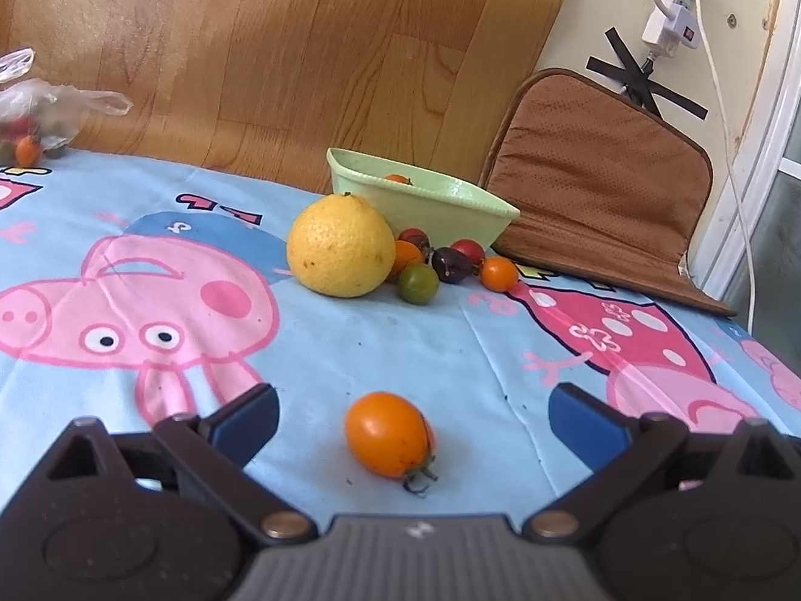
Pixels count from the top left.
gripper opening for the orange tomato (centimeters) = 2.9
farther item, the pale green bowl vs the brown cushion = brown cushion
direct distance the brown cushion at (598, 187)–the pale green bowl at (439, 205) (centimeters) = 30.6
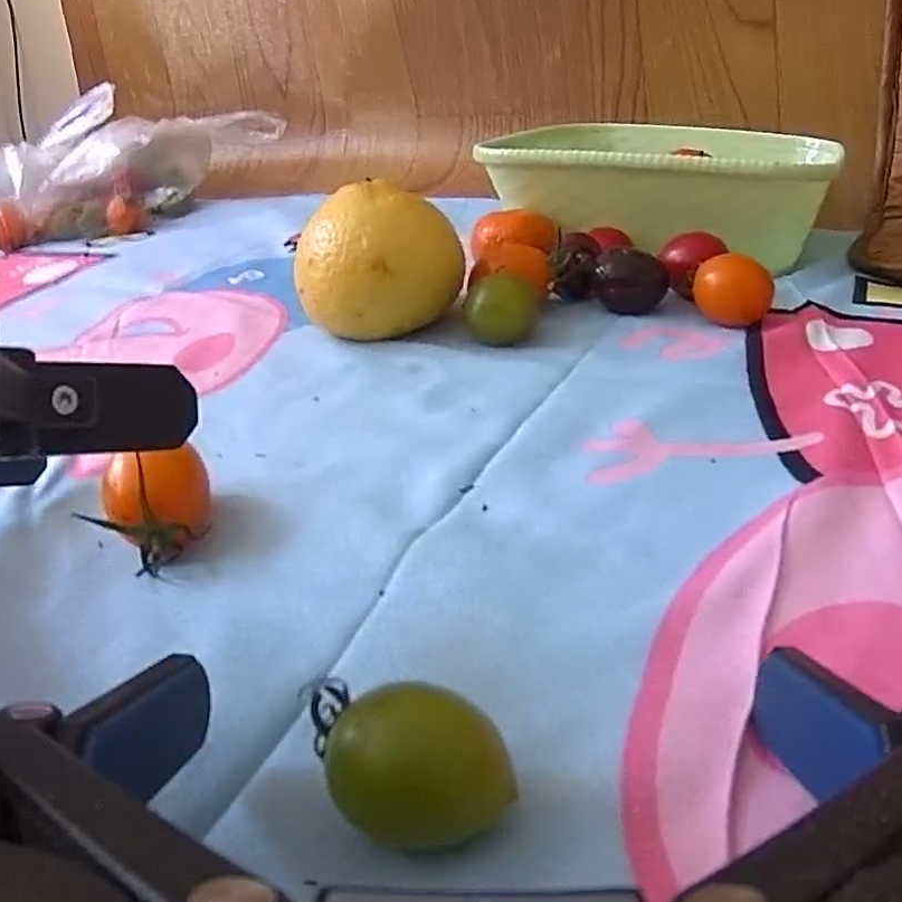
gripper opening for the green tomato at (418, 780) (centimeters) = 2.9
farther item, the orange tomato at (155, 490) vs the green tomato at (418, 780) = orange tomato
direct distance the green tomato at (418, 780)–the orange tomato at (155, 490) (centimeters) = 11.7
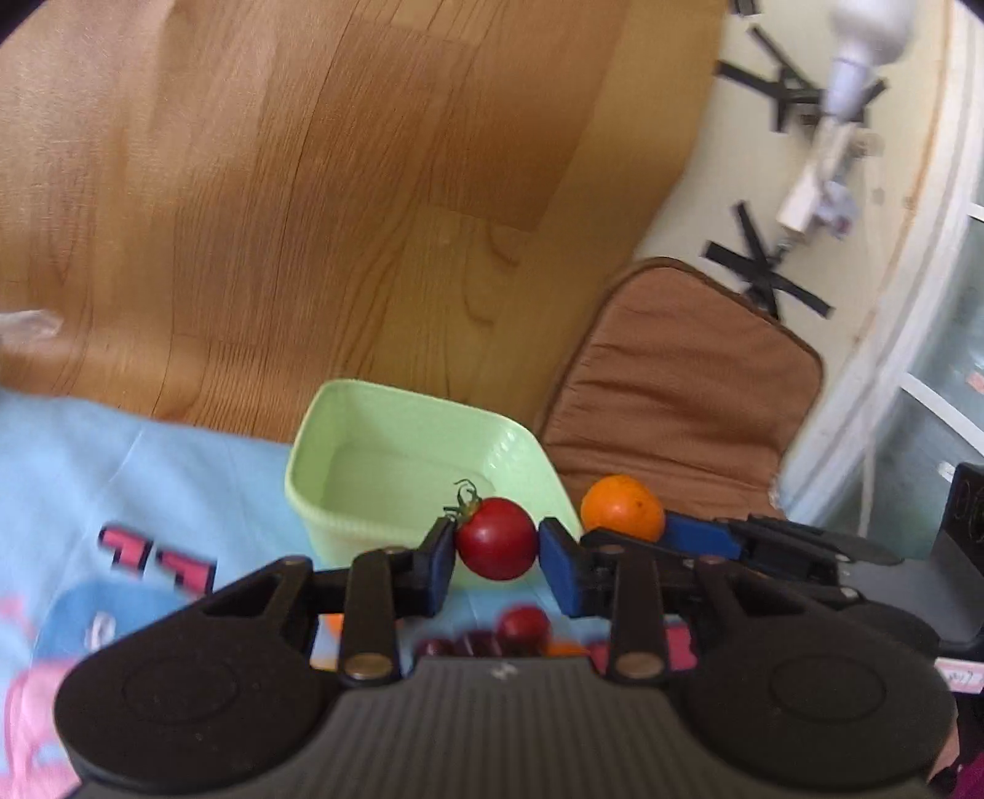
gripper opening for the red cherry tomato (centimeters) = 2.6
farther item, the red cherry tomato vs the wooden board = wooden board
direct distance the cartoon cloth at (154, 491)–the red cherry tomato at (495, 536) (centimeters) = 22.5
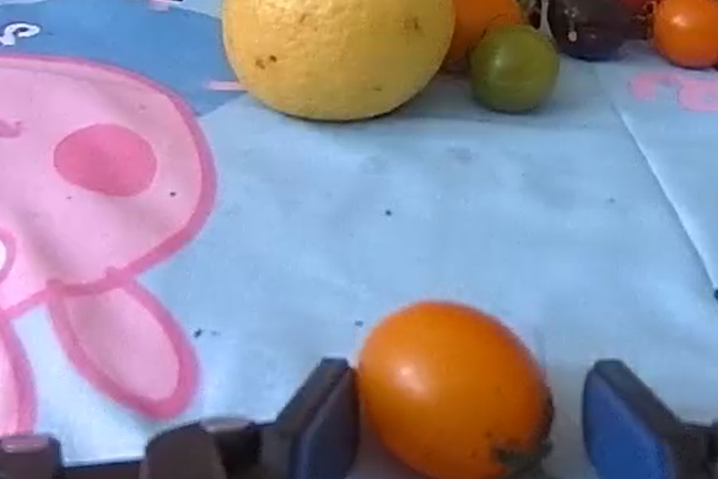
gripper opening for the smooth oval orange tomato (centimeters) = 3.5
